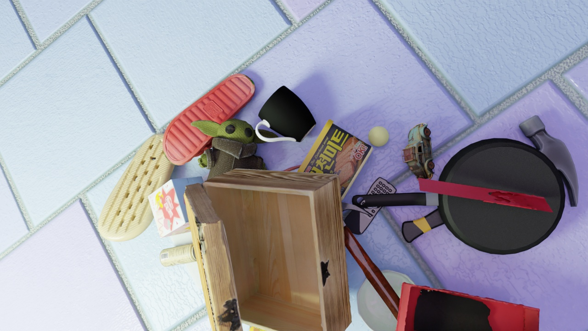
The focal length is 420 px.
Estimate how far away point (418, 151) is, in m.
0.77
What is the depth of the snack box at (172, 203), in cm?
85.0
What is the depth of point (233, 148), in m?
0.81
